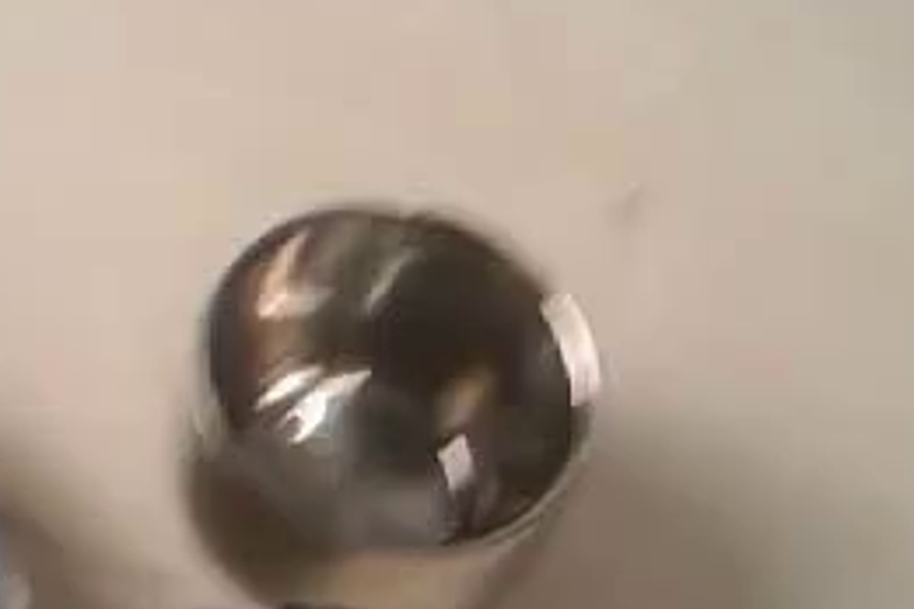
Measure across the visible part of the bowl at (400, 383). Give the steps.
True span ≈ 6.5 cm
Edges: (201, 359), (572, 476)
Span in pixels = sqrt((572 - 201)^2 + (476 - 359)^2) = 389 px
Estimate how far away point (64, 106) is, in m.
0.392
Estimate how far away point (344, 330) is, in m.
0.334
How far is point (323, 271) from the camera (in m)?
0.313
